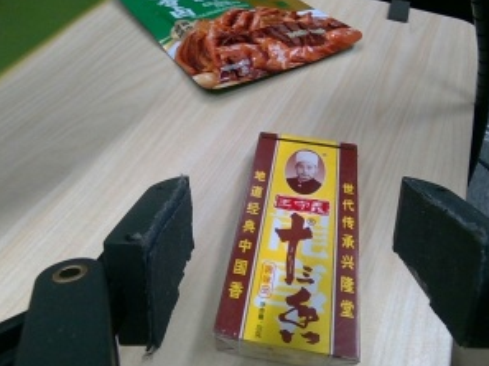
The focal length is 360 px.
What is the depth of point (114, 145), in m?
0.236
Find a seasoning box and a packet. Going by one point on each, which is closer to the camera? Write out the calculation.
Seasoning box: pixel (288, 310), depth ~ 14.8 cm
Packet: pixel (237, 32), depth ~ 31.1 cm
Depths: 14.8 < 31.1
Closer to the camera: seasoning box
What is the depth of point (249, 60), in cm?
28.9
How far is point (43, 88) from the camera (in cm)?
27.1
